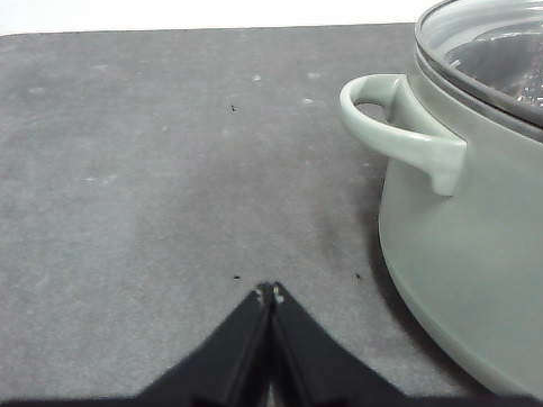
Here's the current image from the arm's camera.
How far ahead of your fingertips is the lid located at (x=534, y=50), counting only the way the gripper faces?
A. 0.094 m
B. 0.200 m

B.

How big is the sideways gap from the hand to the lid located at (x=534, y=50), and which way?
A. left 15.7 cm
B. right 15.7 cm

B.

